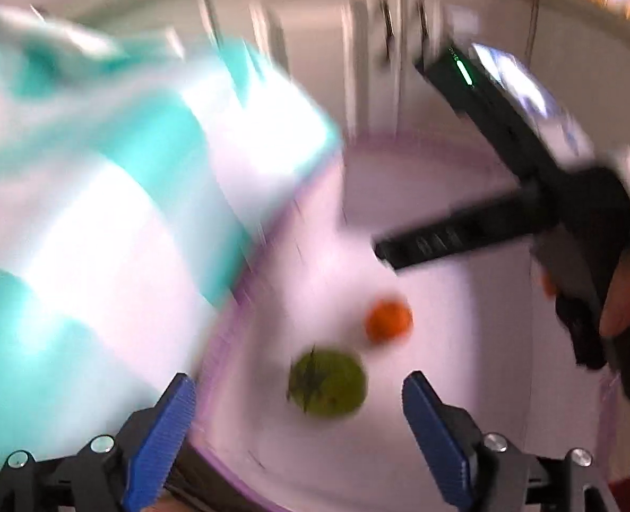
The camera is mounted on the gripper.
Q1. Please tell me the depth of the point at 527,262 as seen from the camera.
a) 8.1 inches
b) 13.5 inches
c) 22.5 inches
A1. b)

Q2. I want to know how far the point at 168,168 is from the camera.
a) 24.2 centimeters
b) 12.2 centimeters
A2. b)

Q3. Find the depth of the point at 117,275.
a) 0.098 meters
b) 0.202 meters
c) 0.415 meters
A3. a)

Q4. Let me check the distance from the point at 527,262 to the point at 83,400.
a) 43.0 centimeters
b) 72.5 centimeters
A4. a)

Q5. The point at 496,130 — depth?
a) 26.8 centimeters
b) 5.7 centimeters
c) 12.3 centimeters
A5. c)

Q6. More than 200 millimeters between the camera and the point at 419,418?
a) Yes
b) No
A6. b)

